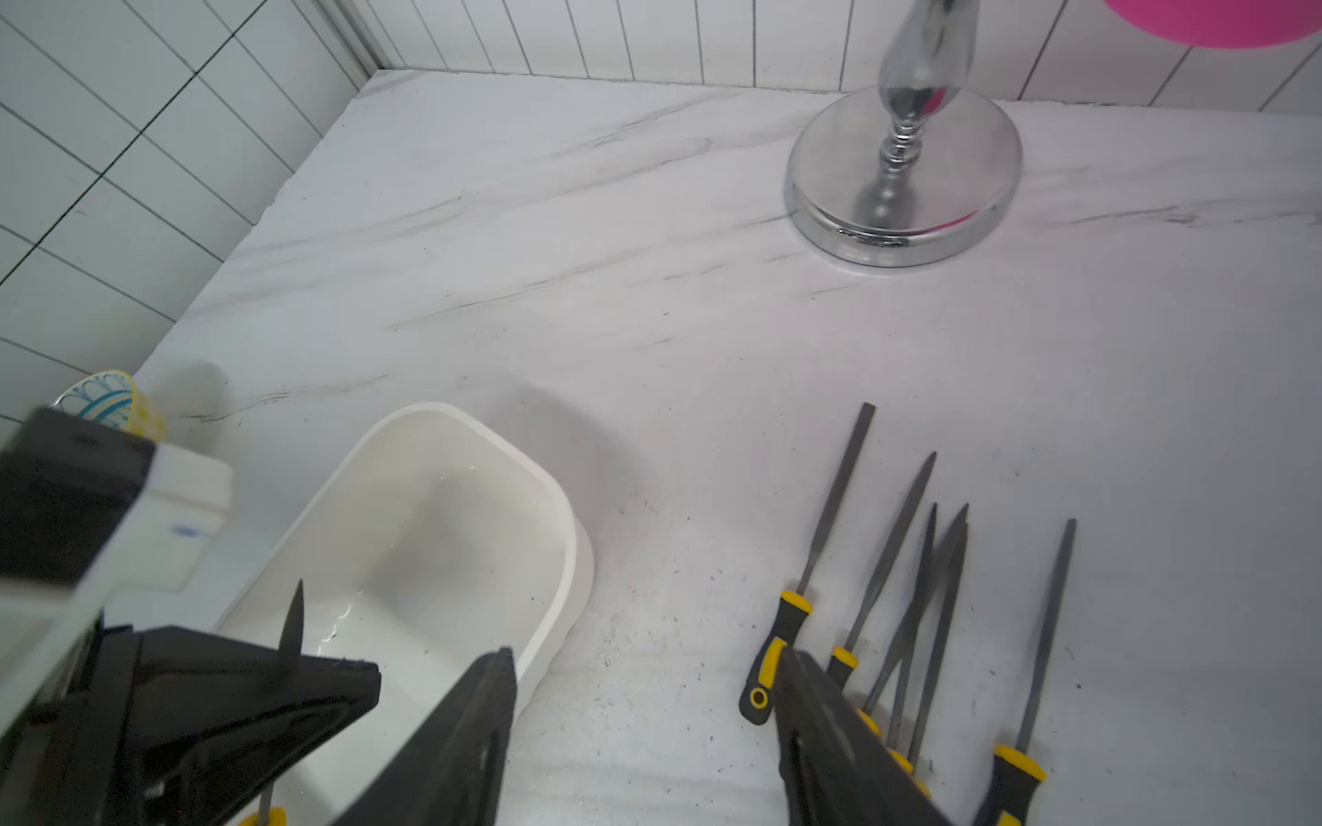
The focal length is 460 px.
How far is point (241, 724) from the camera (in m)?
0.14
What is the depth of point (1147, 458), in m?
0.25
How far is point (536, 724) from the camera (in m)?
0.26
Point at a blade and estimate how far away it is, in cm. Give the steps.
Position in the image: (925, 471)
Edges: (849, 650), (931, 453)
Span in pixels = √((931 - 849)² + (650 - 453)²) = 213 px
Physical span ≈ 11.5 cm
Depth = focal length · physical span / span in pixels = 460 · 11.5 / 213 = 24.8 cm
